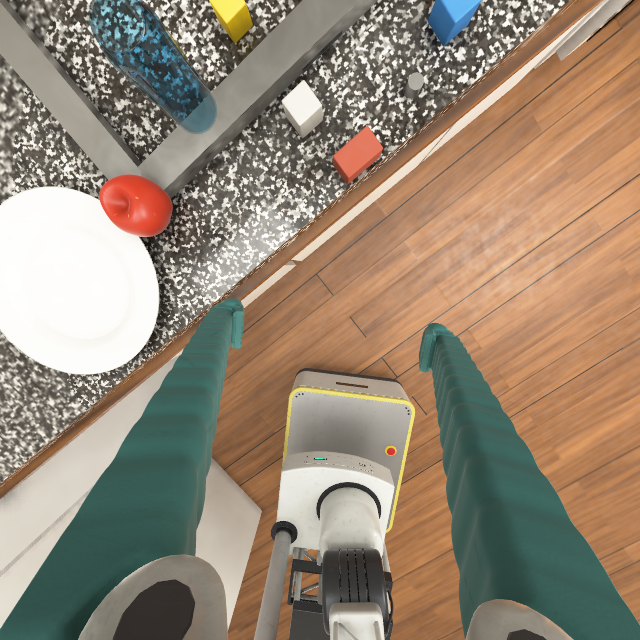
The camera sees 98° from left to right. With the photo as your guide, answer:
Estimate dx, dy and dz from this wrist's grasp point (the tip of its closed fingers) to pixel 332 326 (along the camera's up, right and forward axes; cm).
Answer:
(-1.9, 4.8, 103.5)

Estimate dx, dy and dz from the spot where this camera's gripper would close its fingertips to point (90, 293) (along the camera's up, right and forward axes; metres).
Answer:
(0.051, -0.345, 0.094)

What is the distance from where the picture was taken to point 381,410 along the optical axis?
1.109 metres

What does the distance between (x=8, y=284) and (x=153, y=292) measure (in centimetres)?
21.3

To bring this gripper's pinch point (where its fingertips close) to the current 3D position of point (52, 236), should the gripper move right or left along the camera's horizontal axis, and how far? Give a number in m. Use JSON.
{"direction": "left", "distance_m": 0.386}

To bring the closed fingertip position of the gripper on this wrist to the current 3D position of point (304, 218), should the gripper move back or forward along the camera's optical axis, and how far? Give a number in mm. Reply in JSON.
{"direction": "forward", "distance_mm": 66}

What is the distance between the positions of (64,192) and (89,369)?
24.5 cm

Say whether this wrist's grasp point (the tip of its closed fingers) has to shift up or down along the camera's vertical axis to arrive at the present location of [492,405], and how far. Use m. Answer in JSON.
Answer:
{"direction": "down", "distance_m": 0.027}

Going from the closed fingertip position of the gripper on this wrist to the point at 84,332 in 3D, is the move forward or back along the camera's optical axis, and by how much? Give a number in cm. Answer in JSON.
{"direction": "forward", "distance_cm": 10.6}

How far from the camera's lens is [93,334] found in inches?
16.08

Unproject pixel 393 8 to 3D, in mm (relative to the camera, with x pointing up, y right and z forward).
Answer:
(362, 85, 319)

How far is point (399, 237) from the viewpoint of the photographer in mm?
1243

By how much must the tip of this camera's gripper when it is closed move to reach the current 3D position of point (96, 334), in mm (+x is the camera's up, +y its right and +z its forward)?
(-9, -345, 106)

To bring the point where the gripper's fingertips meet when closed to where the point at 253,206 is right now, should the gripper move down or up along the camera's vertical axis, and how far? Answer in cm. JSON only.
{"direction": "up", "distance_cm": 16.5}

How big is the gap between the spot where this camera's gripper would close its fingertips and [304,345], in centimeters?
106.9

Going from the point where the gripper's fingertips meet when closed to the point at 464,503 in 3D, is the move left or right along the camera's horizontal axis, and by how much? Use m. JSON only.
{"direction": "right", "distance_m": 0.031}

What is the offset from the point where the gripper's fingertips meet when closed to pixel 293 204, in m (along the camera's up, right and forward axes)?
(0.166, -0.048, 0.063)

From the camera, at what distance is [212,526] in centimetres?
126.3

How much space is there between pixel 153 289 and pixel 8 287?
0.214 m

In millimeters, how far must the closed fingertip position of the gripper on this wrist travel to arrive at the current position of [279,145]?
250
